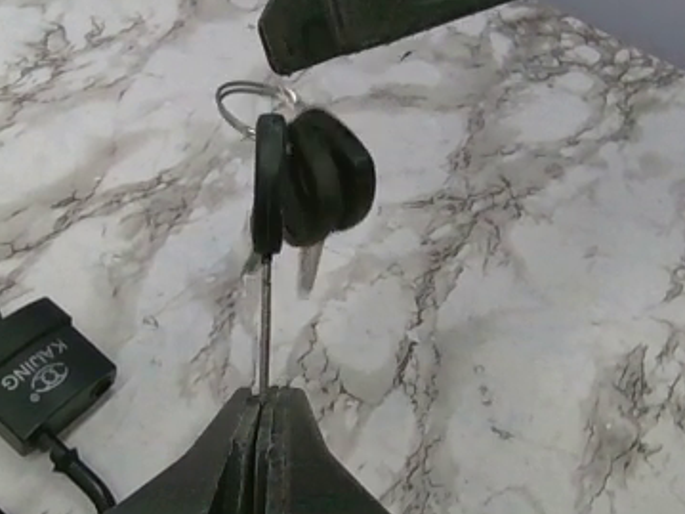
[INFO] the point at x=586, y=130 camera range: 53.9cm
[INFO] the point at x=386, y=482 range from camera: 32.9cm
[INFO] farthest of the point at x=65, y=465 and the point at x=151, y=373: The point at x=151, y=373
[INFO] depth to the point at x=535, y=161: 50.5cm
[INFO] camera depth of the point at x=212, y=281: 38.5cm
